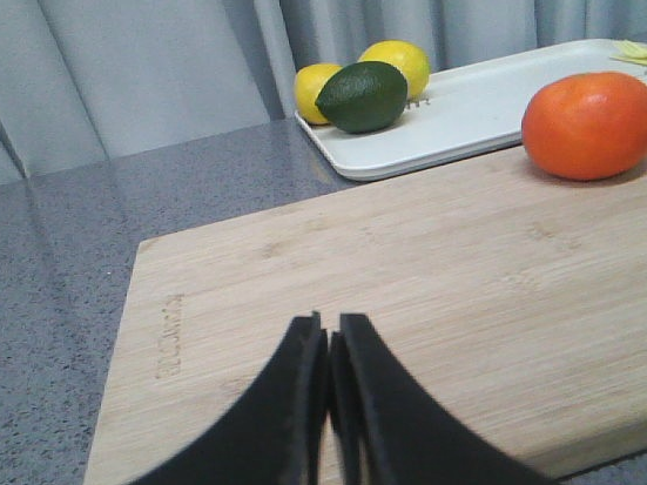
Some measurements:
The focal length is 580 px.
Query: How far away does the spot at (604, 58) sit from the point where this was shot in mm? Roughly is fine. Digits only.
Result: 639
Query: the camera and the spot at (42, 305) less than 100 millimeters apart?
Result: no
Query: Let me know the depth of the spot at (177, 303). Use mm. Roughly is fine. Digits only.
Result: 287
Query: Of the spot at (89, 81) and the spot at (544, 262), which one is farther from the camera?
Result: spot at (89, 81)
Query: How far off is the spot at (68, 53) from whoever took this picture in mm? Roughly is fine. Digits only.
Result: 604
